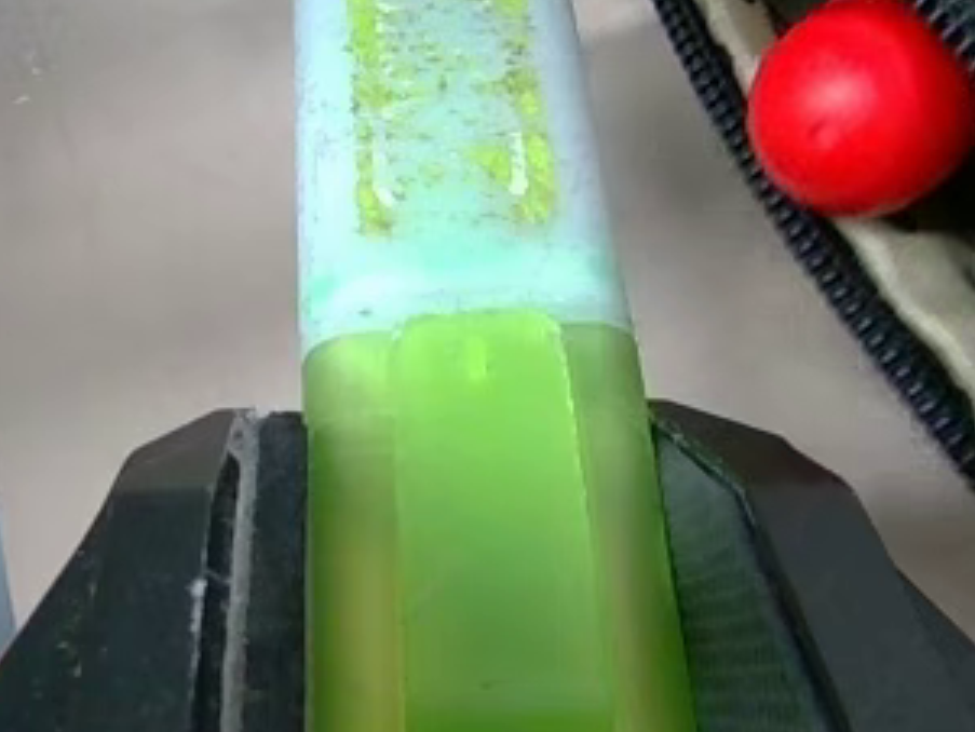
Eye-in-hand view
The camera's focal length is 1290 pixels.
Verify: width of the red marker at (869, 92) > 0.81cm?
Yes.
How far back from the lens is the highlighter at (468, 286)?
9.5cm.
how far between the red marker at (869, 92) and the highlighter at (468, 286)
3.9cm.
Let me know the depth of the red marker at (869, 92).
10.4cm.
